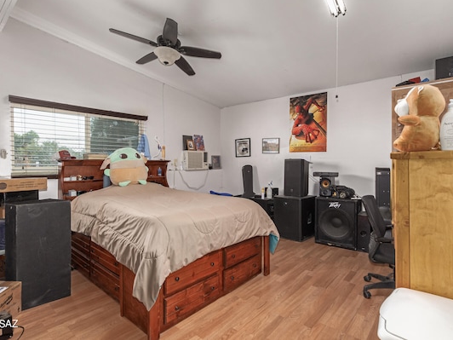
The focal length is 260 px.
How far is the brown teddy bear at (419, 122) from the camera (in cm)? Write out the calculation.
Edges: (419, 85), (419, 151)
True size ≈ 26.7 cm
Size in pixels = 151 - 85 = 66 px
Distance from the camera = focal length × true size / size in pixels = 260 × 26.7 / 66 = 105.2 cm
